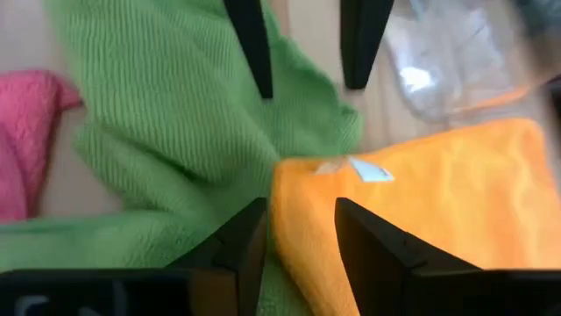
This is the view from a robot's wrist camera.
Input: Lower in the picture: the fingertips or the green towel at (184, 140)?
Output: the fingertips
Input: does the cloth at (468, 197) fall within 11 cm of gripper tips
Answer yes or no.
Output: no
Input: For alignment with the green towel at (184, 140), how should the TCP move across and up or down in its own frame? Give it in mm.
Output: left by 46 mm, up by 24 mm
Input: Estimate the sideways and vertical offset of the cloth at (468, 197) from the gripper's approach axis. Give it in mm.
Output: right by 135 mm, down by 47 mm
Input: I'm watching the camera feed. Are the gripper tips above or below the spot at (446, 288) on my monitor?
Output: above
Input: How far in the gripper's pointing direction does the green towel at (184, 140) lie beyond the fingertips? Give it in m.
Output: ~0.009 m
